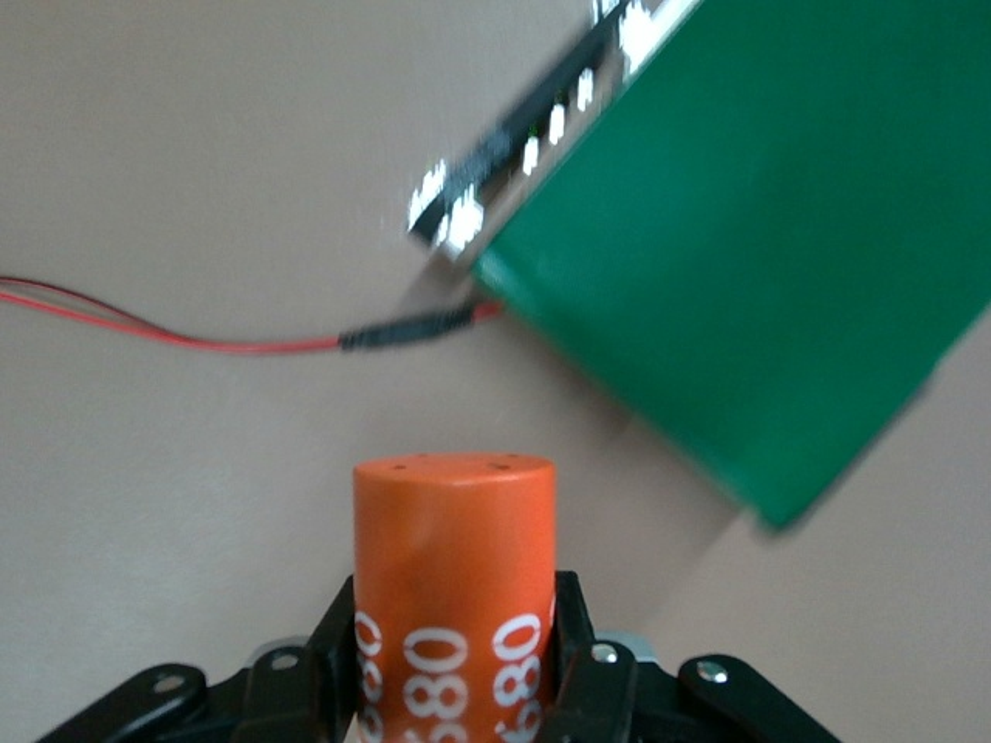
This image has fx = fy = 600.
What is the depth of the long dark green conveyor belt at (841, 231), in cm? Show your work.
Actual span ≈ 14.3 cm
Endpoints: (647, 67), (961, 333)
Apparent span = √((961 − 647)² + (333 − 67)²) = 412 px
Depth = focal length × actual span ÷ apparent span = 600 × 14.3 ÷ 412 = 20.8 cm
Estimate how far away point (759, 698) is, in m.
0.10
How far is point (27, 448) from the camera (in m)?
0.27
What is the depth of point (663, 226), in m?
0.20
